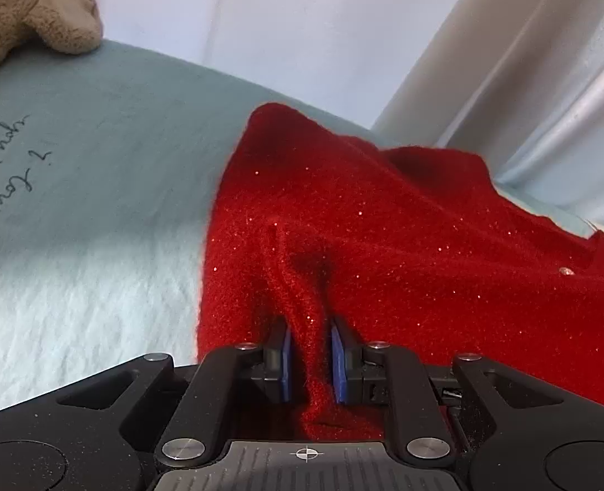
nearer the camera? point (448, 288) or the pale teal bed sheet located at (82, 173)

point (448, 288)

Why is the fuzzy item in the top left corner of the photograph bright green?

The fuzzy item in the top left corner is not bright green; it is brown.

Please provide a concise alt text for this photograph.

A black robotic gripper pinches a fold of red fabric lying on a pale blue surface.

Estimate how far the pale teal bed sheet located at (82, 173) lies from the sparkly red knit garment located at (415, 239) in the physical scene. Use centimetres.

18.1 cm

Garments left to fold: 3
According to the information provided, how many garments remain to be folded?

3 garments

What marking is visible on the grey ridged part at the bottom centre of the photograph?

It bears a small white circle with a cross through it, resembling a crosshair.

